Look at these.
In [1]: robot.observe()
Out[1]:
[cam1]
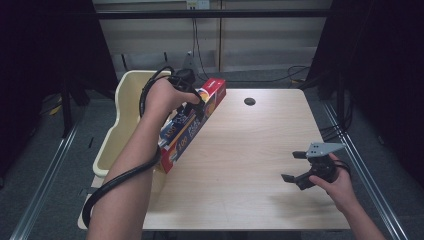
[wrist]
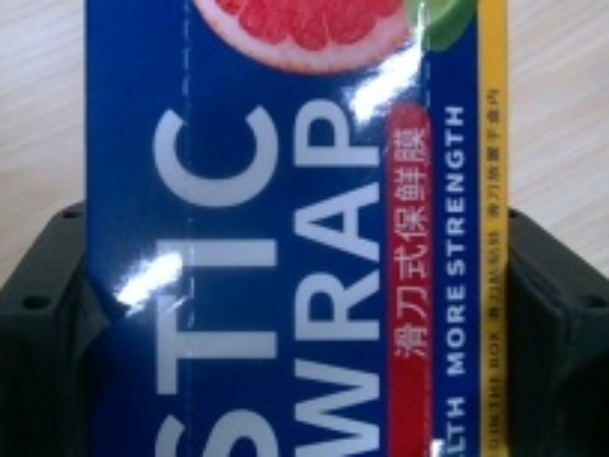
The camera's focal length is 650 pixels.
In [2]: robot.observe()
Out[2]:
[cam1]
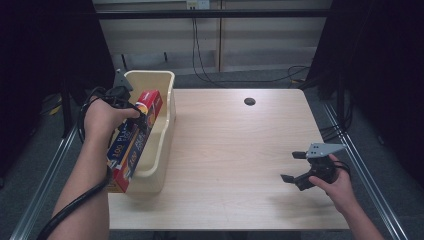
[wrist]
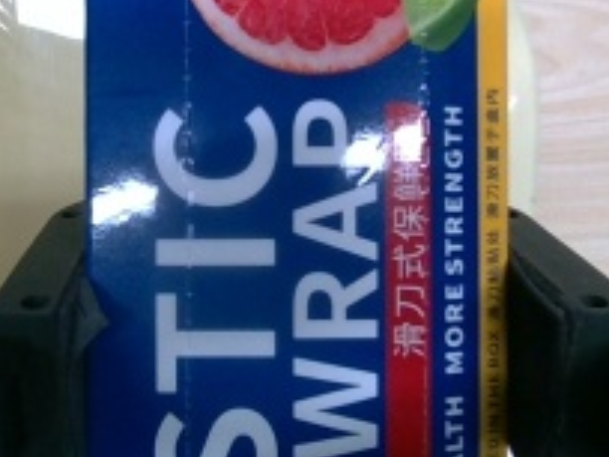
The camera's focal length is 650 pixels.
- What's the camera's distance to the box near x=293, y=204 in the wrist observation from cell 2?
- 8.1 cm, roughly.
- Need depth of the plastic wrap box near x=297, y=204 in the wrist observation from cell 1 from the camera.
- Approximately 8.1 cm.
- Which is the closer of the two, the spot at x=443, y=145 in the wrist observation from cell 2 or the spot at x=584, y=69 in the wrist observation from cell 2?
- The spot at x=443, y=145 in the wrist observation from cell 2, by the look of it.
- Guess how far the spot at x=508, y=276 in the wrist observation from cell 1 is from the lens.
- Maybe 8.6 cm.
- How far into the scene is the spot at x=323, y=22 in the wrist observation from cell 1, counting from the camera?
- Looks like 8.0 cm.
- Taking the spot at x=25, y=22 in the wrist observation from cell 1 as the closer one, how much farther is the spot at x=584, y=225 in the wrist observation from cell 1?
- 11.5 cm.
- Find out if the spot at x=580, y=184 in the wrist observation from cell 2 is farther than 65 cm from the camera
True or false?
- false
